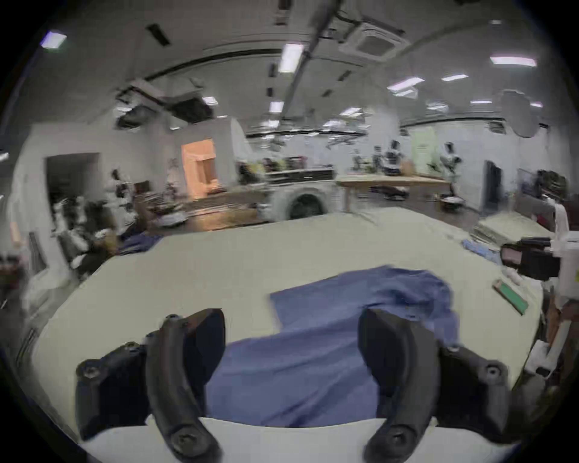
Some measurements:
<question>For the spot at pixel (422, 252) and the spot at pixel (176, 122), whose distance to the camera is larger?</question>
<answer>the spot at pixel (176, 122)</answer>
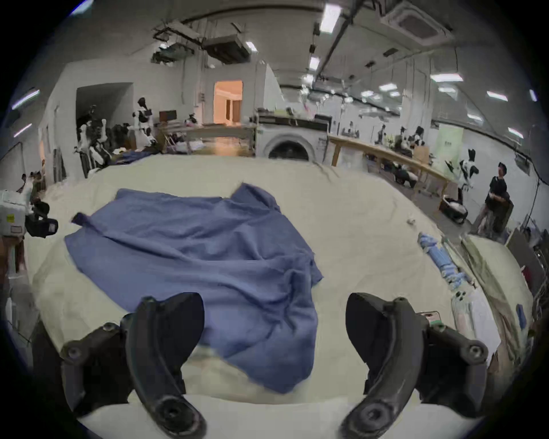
<question>For the spot at pixel (270, 127) and the spot at pixel (372, 287), whose distance to the camera is larger?</question>
<answer>the spot at pixel (270, 127)</answer>
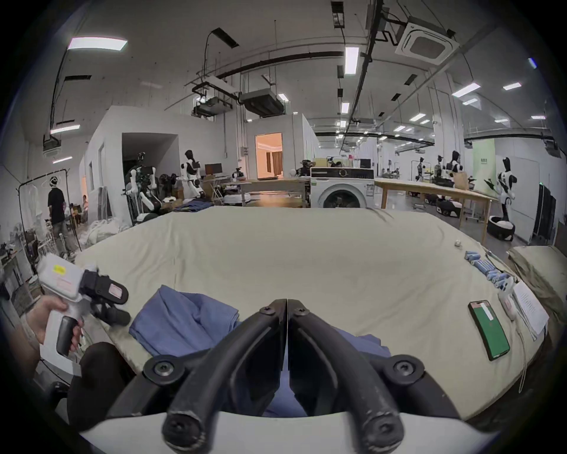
<question>For the spot at pixel (371, 259) and the spot at pixel (229, 234), whose distance to the camera is larger?</question>
<answer>the spot at pixel (229, 234)</answer>
